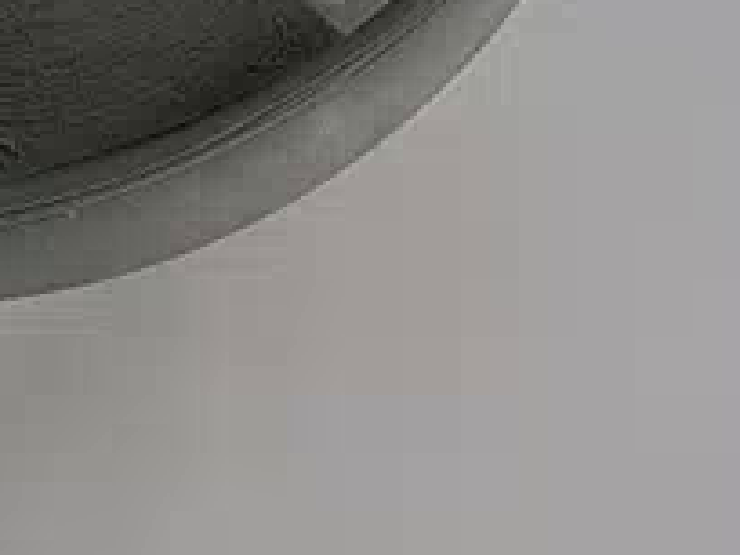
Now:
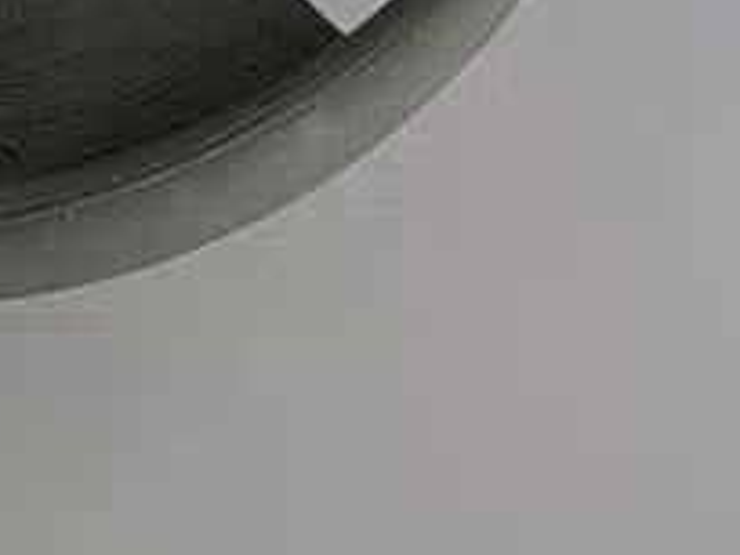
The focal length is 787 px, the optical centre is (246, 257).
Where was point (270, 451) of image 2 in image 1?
[565, 420]
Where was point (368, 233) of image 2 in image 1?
[642, 213]
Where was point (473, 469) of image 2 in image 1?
out of view
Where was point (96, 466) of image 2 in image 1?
[402, 438]
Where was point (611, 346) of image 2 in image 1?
out of view
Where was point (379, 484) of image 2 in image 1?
[674, 448]
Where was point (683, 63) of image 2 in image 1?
out of view
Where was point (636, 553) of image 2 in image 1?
out of view
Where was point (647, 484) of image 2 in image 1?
out of view
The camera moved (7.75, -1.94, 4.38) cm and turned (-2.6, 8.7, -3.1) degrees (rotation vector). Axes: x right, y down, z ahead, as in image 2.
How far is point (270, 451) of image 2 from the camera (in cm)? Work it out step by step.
In image 1: (565, 420)
Lens distortion: small
With the camera's turn undone = (565, 420) rotated by (2.6, -8.7, 3.1) degrees = (423, 389)
Parallax in x = 423 - 270 = 153 px
Pixels from centre = 423 - 246 = 177 px
Depth = (focal length * move right - pixels from centre * move ahead) / parallax = (787 * 7.75 - 177 * 4.38) / 153 = (6099.25 - 775.26) / 153 = 5323.99 / 153 = 34.8 cm
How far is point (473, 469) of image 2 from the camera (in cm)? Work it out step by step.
In image 1: out of view, so can't triangulate
Depth by eye ~ 34.2 cm
